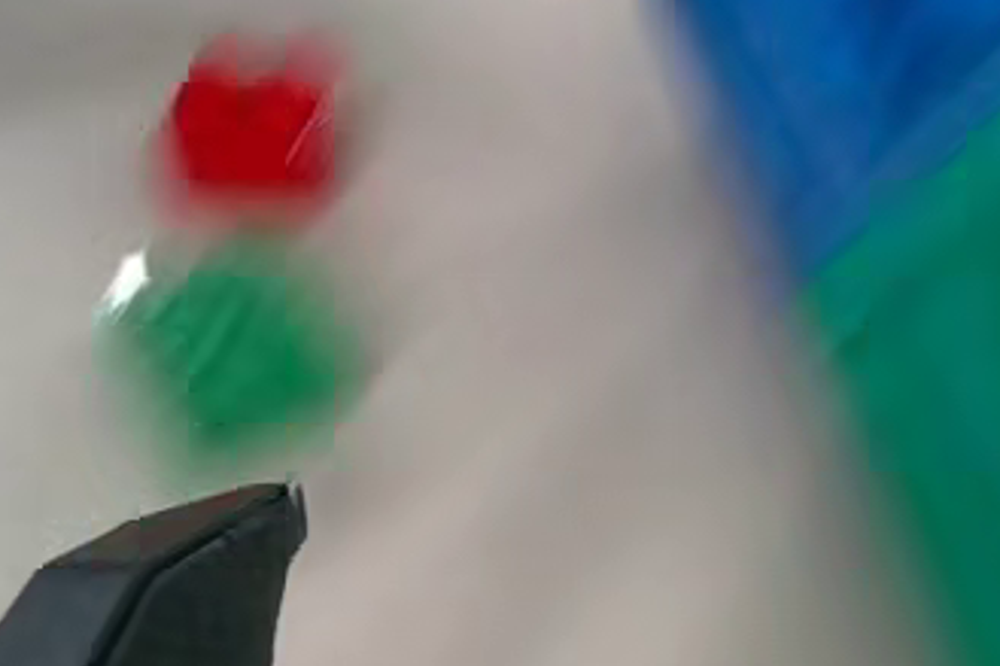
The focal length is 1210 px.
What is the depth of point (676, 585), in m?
0.206
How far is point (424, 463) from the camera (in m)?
0.222
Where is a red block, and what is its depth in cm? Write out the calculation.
Pixel: (253, 117)
Edge pixels: (166, 125), (339, 137)
Size in the image = √((339 − 166)² + (137 − 125)²) = 173 px
Real size ≈ 3.4 cm
Depth = focal length × real size ÷ size in the image = 1210 × 3.4 ÷ 173 = 23.8 cm
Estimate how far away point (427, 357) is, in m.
0.242
